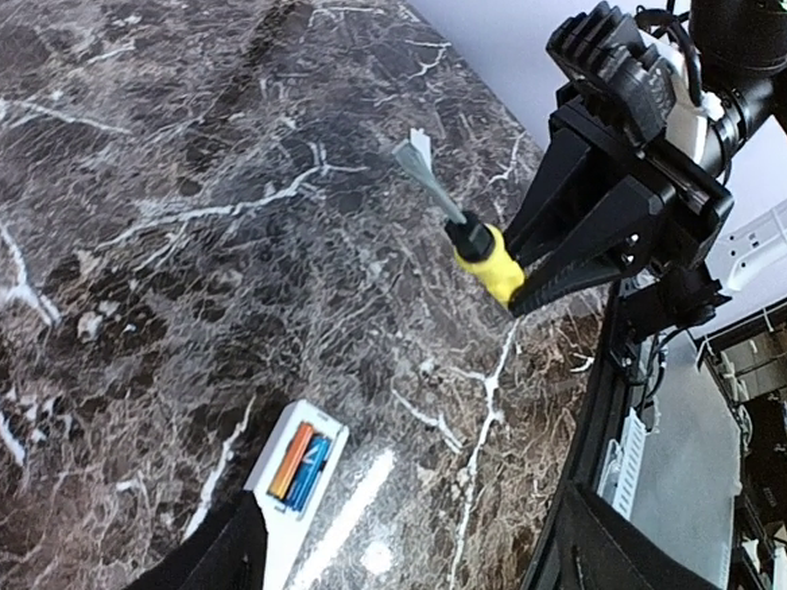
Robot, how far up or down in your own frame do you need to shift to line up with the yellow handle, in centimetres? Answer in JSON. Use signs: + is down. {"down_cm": -1.3}
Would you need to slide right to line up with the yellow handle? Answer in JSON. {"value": true}
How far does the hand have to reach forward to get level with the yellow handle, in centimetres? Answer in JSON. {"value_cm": 10.0}
